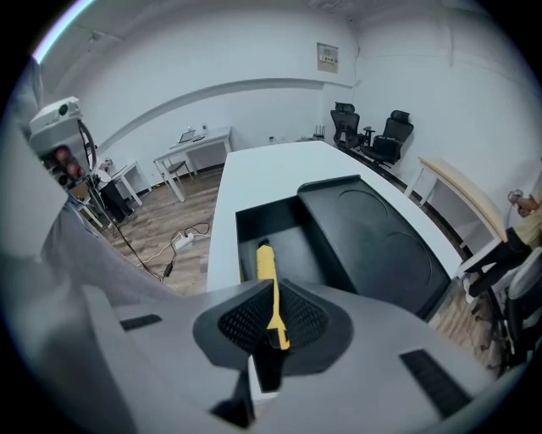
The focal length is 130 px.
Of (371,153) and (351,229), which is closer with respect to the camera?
(351,229)

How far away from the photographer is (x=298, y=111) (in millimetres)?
2005

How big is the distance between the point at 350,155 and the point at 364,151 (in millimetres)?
797

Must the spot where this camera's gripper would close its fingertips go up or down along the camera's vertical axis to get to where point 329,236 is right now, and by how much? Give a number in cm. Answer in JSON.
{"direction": "up", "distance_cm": 2.7}

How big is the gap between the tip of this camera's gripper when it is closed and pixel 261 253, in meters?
0.09

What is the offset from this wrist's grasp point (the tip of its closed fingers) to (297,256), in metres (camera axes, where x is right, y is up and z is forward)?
(0.043, -0.016, 0.100)

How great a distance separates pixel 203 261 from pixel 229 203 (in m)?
0.97

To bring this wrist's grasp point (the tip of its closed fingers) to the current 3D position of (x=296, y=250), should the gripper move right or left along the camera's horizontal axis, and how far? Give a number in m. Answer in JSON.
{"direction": "right", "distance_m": 0.043}

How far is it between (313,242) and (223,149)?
2.61 meters

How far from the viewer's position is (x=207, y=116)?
1.72m

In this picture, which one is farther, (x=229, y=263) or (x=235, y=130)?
(x=235, y=130)

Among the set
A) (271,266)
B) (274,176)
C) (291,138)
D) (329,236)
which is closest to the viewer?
(329,236)

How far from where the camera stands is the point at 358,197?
188 millimetres

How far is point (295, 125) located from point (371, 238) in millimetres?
2743

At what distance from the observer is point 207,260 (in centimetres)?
102.5

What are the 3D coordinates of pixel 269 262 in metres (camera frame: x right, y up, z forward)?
(-0.009, -0.070, 0.183)

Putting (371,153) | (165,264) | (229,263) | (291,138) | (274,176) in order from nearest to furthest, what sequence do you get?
(229,263), (274,176), (165,264), (371,153), (291,138)

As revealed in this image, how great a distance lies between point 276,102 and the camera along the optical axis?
1826 millimetres

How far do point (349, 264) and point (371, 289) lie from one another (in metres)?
0.04

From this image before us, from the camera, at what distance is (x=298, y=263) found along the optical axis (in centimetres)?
19.9

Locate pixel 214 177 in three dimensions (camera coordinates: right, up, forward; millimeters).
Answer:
(-1106, 681, 2119)

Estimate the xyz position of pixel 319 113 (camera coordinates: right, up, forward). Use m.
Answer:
(0.872, 2.043, 2.074)

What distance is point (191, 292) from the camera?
82.7 cm

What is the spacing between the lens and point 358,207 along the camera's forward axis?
17.5 cm

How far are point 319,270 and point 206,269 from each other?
1095 mm

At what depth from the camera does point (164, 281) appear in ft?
2.84

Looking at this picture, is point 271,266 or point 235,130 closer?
point 271,266
